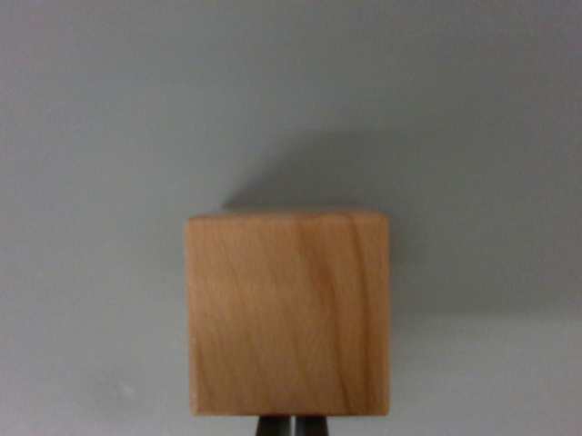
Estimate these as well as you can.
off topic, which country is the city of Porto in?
Porto is in Portugal.
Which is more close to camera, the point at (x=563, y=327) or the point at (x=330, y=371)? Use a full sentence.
The point at (x=563, y=327) and the point at (x=330, y=371) differ in depth, and the closer of them is the point at (x=330, y=371).
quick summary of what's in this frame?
A light brown wooden block in front of a plain grey surface, with a dark piece partly visible at the bottom edge.
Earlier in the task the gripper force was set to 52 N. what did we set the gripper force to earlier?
52 N
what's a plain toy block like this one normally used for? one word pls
Building
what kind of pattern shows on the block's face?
wood grain lines
